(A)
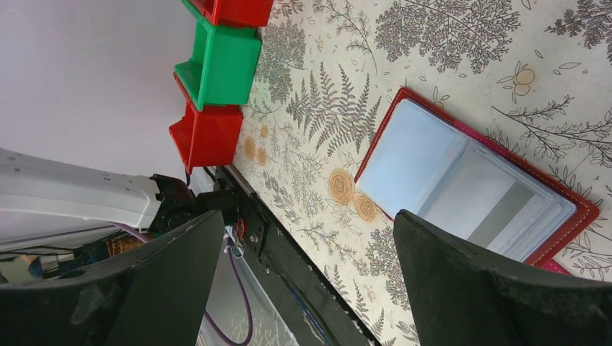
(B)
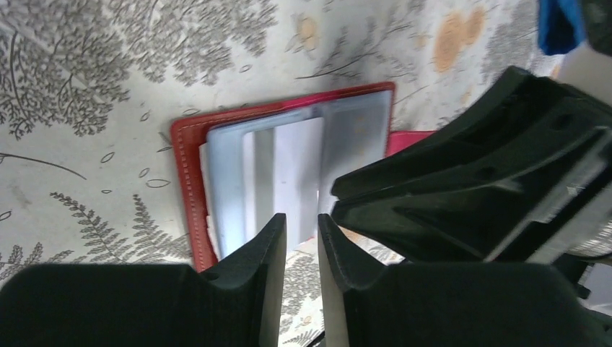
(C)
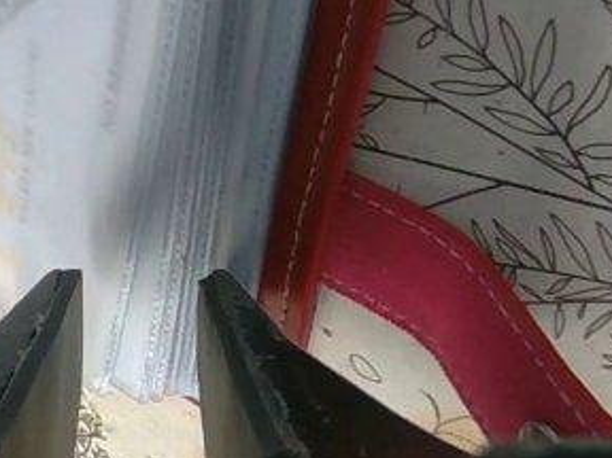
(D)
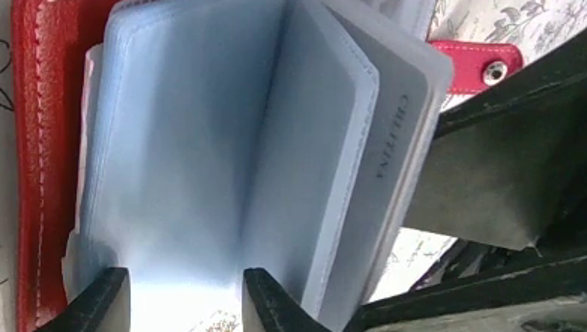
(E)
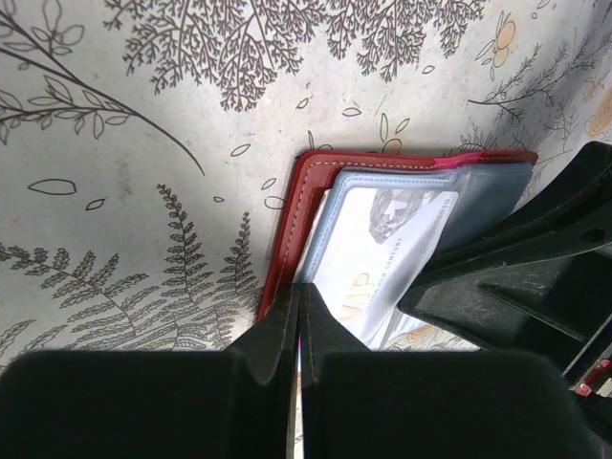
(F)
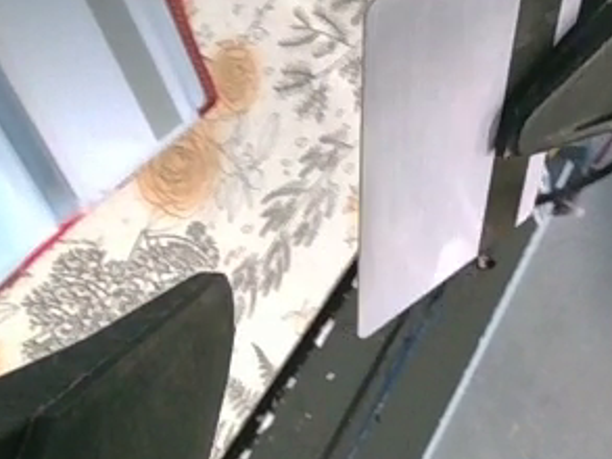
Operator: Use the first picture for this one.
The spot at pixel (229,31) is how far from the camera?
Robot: around 41.2cm
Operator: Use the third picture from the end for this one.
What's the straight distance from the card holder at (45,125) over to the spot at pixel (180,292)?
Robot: around 7.3cm
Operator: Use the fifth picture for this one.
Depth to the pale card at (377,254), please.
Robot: around 15.6cm
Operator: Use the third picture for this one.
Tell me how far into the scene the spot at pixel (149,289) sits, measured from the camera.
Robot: around 15.2cm
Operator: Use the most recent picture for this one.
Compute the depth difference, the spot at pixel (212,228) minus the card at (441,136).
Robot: around 20.5cm
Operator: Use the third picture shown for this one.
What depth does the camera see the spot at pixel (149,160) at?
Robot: around 13.7cm
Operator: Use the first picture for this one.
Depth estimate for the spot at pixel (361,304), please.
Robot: around 33.2cm
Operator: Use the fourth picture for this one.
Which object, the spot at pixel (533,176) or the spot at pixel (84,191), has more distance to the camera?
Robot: the spot at pixel (533,176)
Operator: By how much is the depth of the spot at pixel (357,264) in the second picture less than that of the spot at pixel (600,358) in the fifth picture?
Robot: 8.1cm
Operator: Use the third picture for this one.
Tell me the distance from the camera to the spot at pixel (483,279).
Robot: around 12.9cm
